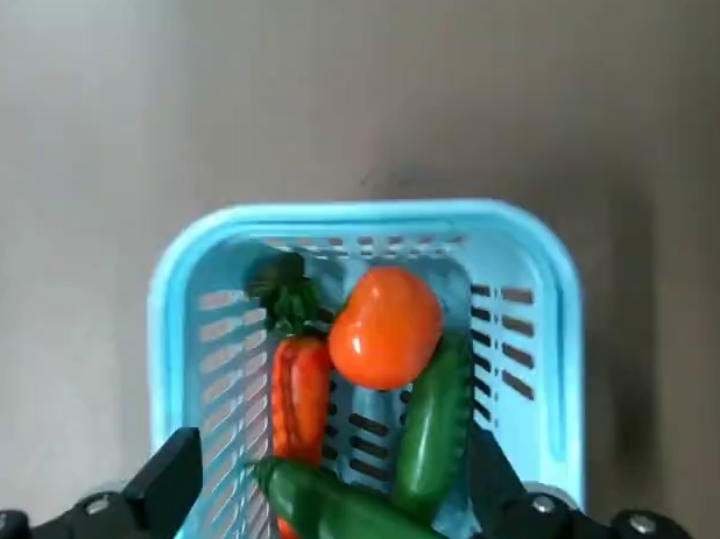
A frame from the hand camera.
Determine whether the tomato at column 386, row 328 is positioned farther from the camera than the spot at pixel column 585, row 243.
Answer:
No
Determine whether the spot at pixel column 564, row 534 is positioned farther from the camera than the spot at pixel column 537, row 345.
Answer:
No
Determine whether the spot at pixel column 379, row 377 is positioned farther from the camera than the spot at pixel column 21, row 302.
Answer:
No
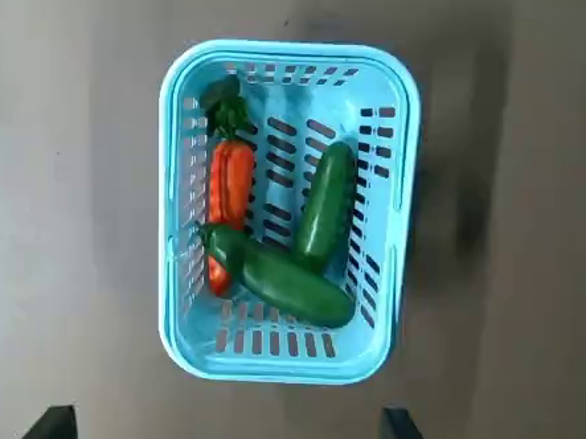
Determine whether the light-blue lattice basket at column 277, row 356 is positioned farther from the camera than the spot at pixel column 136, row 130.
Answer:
No
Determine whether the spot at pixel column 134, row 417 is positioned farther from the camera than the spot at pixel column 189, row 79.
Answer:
Yes
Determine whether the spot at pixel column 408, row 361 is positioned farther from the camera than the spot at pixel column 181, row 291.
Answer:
Yes
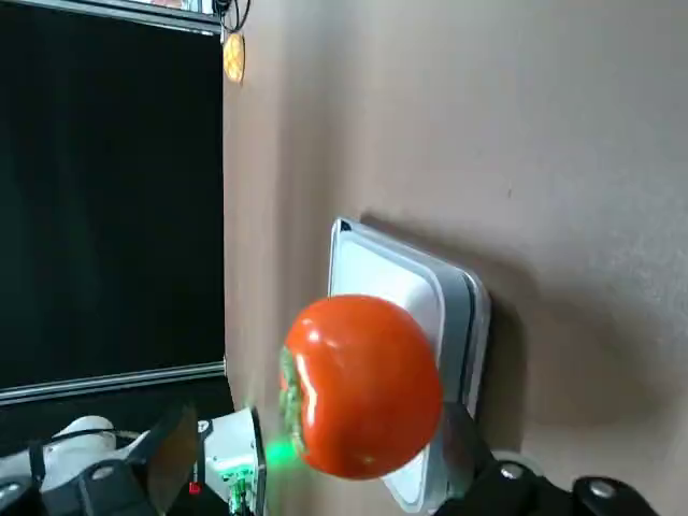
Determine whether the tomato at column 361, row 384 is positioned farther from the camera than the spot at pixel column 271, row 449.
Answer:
No
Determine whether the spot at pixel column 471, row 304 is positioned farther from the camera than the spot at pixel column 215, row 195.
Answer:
No
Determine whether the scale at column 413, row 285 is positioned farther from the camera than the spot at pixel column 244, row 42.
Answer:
No
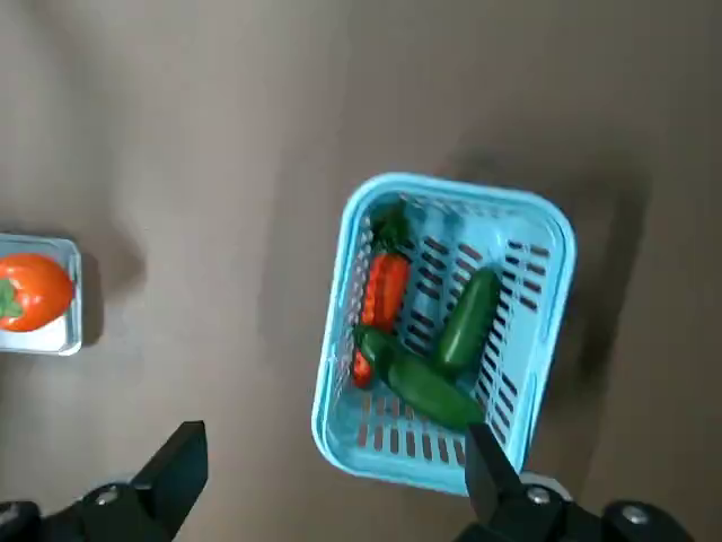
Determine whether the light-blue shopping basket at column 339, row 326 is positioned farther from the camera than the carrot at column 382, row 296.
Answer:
No
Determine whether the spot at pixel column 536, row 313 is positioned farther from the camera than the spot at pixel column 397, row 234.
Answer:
No
